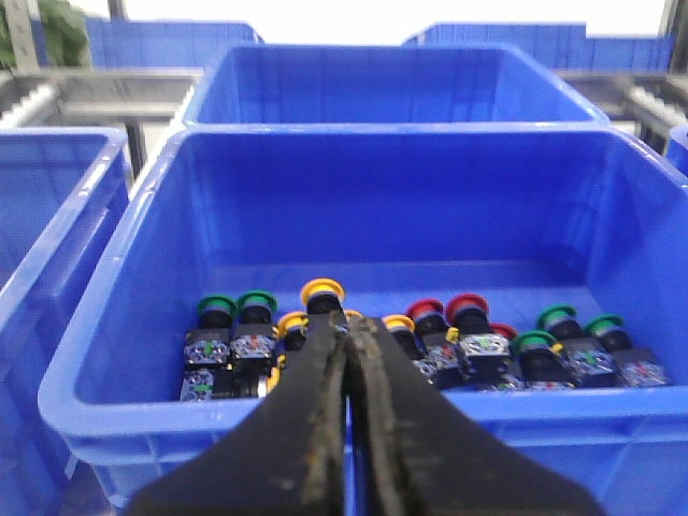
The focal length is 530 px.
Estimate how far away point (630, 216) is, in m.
0.482
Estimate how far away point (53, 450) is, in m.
0.340
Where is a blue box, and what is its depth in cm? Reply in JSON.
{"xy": [261, 83], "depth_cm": 79.2}
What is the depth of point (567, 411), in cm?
24.5
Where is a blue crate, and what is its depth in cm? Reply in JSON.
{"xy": [529, 215], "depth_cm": 55.9}
